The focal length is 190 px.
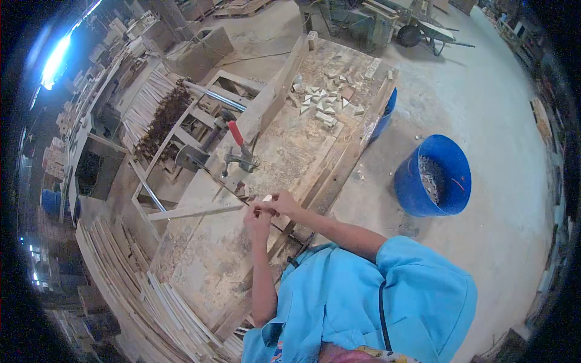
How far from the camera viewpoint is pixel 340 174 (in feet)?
2.191

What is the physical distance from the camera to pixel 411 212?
1.411 metres

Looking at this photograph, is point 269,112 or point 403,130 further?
point 403,130

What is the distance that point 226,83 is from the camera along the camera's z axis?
4.297ft

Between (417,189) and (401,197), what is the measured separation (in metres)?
0.178

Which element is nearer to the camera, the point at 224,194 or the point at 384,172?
the point at 224,194

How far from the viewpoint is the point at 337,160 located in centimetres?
69.2

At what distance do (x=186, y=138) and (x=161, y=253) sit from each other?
0.734 m

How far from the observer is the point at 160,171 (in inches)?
66.42

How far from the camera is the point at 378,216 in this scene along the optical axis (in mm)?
1507

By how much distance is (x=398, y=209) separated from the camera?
58.62 inches

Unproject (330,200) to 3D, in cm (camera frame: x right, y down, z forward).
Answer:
(12.5, 9.2, 64.8)

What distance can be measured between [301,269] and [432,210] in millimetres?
1559

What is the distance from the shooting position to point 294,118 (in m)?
0.779

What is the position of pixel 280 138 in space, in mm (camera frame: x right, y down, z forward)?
(-59, -147, 760)

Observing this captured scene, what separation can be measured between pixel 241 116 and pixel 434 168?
5.448 ft

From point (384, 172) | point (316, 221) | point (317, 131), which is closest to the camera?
point (316, 221)

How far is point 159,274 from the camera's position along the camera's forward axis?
0.706 meters

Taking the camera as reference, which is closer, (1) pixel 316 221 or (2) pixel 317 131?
(1) pixel 316 221

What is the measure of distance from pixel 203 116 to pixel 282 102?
67.5 centimetres

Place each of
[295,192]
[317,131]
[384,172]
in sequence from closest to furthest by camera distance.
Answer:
[295,192], [317,131], [384,172]

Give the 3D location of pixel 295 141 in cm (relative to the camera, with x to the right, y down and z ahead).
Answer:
(0.2, -13.4, 75.0)

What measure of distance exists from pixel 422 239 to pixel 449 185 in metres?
0.569
